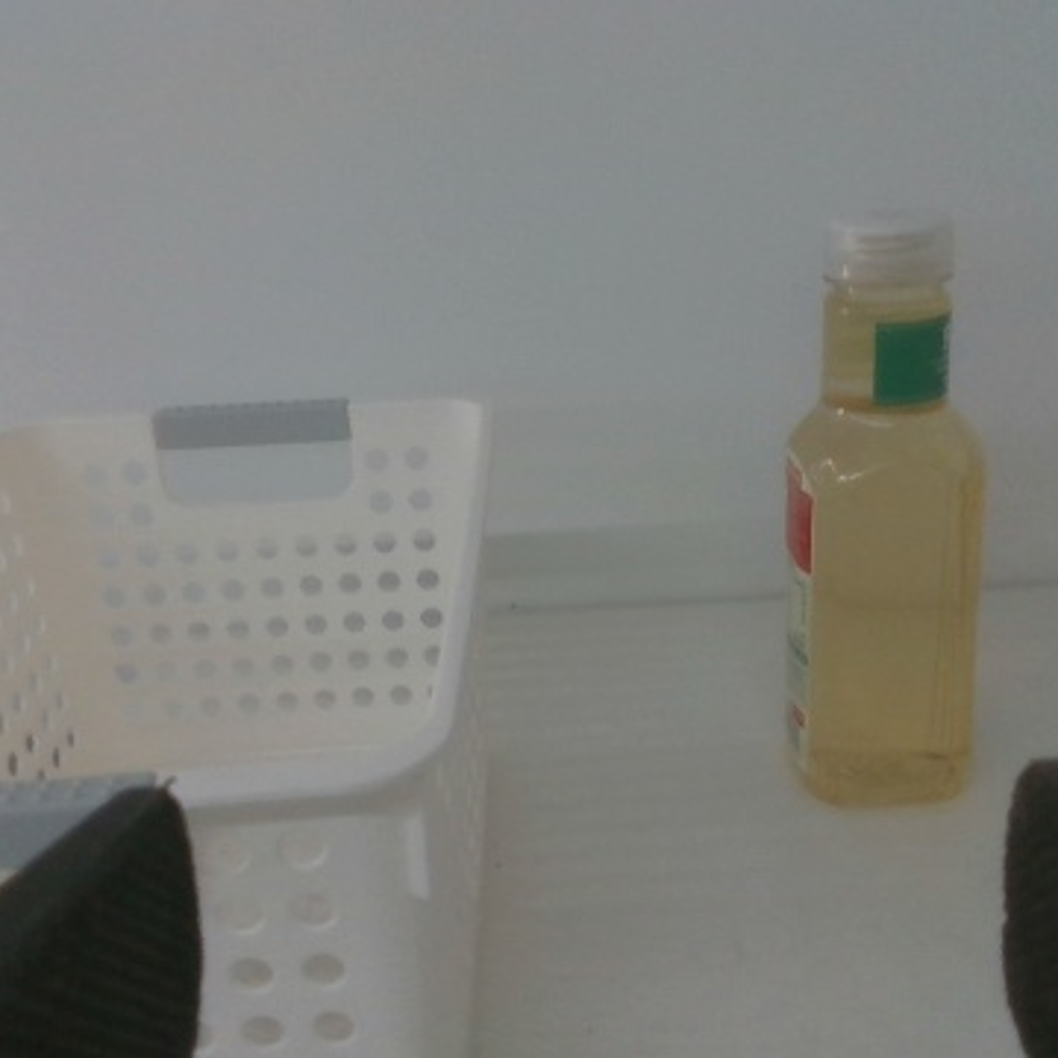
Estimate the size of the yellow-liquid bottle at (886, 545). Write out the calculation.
Physical size ≈ 20.6 cm
Opposite edges: (886, 216), (886, 803)
Size in pixels = 803 − 216 = 587 px
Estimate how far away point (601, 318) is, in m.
0.593
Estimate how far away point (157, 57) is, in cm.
54.4
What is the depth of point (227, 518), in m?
0.495
